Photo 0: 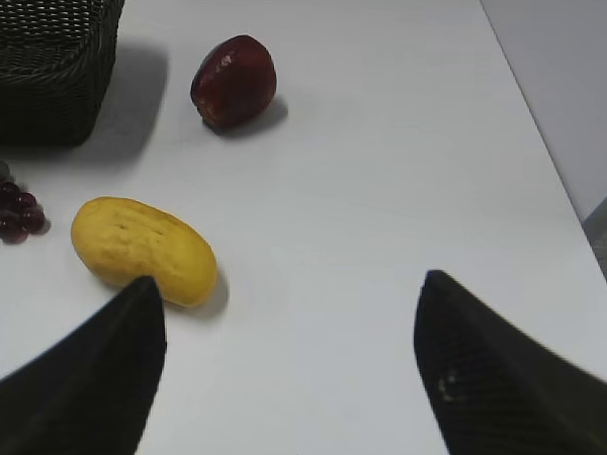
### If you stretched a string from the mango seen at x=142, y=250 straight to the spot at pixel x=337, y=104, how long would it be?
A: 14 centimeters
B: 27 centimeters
B

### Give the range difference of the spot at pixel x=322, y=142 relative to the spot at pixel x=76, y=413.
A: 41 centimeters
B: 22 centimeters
A

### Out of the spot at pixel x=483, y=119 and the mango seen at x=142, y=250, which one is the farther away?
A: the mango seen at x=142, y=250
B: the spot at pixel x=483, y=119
B

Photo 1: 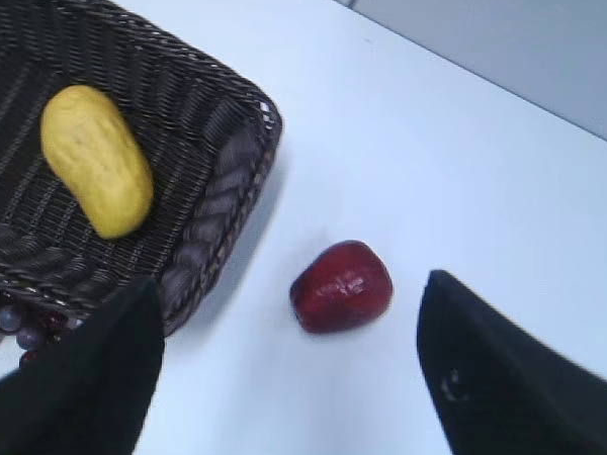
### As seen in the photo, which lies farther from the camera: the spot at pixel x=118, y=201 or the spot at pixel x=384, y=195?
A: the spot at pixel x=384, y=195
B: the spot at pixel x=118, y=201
A

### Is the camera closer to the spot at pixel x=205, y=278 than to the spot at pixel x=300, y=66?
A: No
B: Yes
B

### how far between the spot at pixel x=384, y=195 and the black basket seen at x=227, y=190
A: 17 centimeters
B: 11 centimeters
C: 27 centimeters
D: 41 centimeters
A

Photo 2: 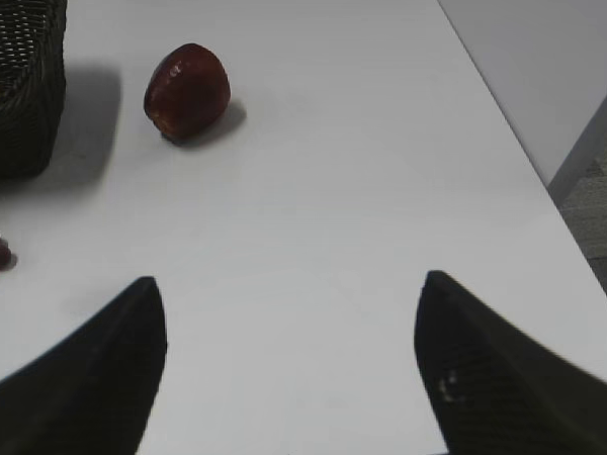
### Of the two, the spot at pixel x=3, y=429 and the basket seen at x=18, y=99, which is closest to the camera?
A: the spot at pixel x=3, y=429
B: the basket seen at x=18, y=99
A

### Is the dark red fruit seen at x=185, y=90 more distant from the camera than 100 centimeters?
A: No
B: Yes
A

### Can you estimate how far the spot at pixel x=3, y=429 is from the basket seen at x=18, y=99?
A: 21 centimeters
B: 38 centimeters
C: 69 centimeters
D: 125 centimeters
B

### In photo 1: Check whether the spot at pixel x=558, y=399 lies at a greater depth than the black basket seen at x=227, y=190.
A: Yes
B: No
B

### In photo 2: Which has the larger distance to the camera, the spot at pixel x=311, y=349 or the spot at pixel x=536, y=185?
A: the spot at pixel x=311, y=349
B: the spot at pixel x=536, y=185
B

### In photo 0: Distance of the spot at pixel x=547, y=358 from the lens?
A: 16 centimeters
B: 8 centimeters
B

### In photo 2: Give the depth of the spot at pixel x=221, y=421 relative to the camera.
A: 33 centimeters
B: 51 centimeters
A

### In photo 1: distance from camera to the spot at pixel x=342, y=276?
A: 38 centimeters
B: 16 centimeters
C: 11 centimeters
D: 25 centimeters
A

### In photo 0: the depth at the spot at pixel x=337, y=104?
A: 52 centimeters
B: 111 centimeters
A

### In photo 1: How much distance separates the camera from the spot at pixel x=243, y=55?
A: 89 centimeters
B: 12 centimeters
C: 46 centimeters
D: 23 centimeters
C

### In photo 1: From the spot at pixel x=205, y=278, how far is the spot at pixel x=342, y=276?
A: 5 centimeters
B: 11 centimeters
B

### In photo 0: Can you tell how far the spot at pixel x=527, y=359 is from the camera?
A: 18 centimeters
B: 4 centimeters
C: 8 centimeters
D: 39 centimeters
C

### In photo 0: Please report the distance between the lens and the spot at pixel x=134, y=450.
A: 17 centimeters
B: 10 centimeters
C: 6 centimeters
B

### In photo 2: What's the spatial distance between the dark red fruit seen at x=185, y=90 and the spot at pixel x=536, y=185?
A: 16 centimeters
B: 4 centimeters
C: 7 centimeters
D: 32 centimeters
D

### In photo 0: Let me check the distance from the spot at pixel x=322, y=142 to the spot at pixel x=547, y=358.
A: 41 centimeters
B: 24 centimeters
A

